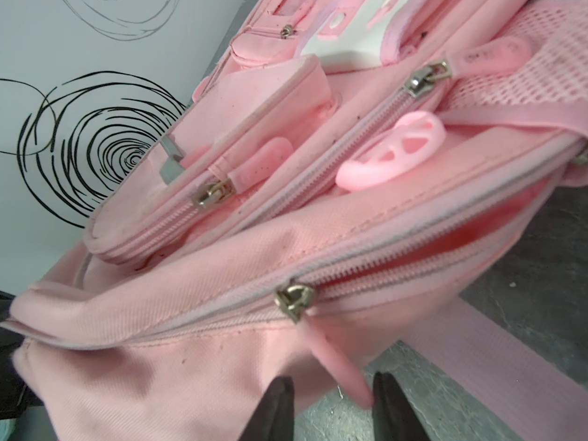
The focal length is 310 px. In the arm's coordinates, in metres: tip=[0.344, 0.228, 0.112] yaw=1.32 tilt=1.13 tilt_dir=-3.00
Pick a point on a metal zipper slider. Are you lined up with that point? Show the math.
Metal zipper slider: at (295, 296)
Where the gripper would land if it went straight down: (450, 392)
Offset right in the picture ≈ 0.005 m (as if seen from straight overhead; perspective puts the point's pixel left of the landing spot)
Offset up in the picture ≈ 0.021 m
Picture right, in the arm's axes = (cos(yaw), sin(yaw)) = (cos(1.32), sin(1.32)) = (0.248, 0.969)
Picture up, in the arm's axes = (-sin(yaw), cos(yaw)) = (-0.969, 0.248)
Move = offset right * picture right + offset up * picture up = 0.005 * (0.248, 0.969) + 0.021 * (-0.969, 0.248) = (-0.019, 0.010) m
New position = tip + move = (0.344, 0.228) + (-0.019, 0.010) = (0.325, 0.238) m
Length of the move = sqrt((-0.019)^2 + 0.010^2) = 0.021 m
Lined up (within 0.02 m)? 0.021 >= 0.02, so no
